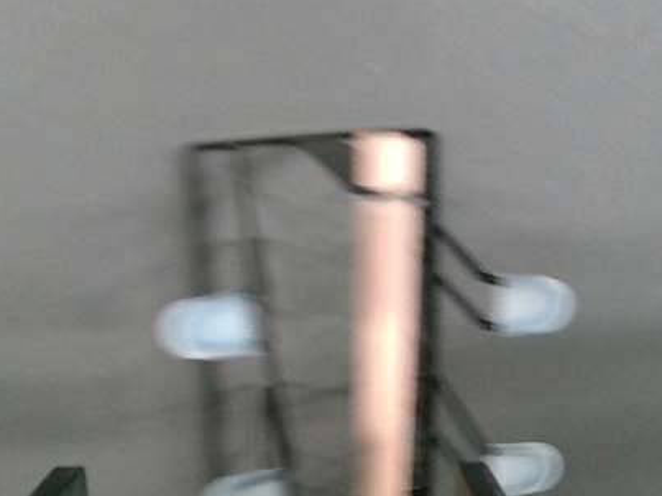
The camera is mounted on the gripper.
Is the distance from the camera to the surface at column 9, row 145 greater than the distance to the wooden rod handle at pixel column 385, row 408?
Yes
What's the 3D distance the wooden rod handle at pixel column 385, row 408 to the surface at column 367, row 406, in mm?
6 millimeters
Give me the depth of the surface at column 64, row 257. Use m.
0.336 meters
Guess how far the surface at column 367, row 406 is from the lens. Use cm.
20.8 centimeters
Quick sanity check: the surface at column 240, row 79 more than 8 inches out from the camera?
Yes
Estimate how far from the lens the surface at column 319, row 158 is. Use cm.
34.4 centimeters
